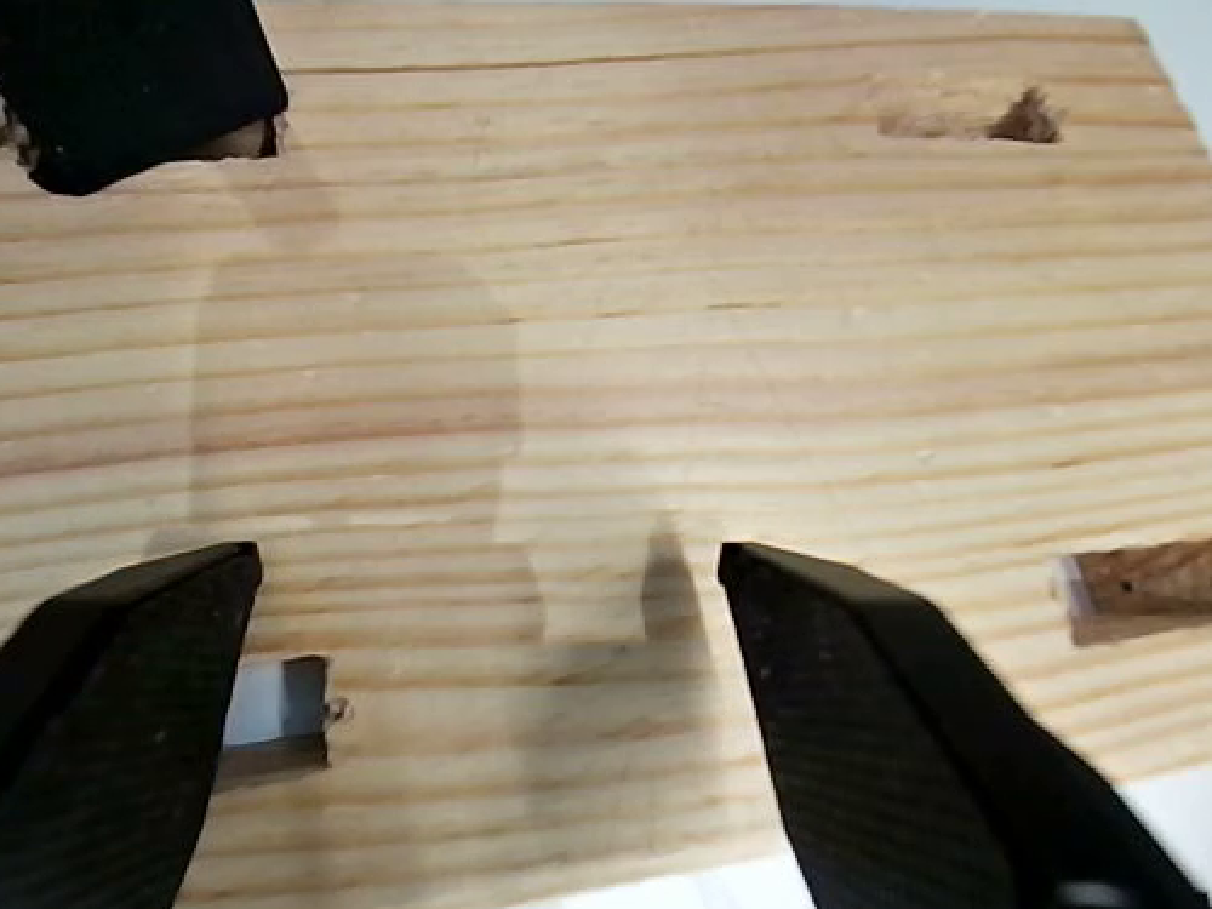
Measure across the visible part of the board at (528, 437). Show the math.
Real size ~ 14.7 cm
Endpoints: (528, 6), (528, 898)
Size in pixels = 898 - 6 = 892 px
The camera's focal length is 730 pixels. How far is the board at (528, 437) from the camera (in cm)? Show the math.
Distance from the camera = focal length * real size / size in pixels = 730 * 14.7 / 892 = 12.0 cm
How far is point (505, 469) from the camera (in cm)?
11.2
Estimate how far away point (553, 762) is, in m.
0.101
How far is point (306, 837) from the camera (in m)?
0.095
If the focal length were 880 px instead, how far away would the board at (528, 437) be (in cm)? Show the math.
Distance from the camera = focal length * real size / size in pixels = 880 * 14.7 / 892 = 14.5 cm
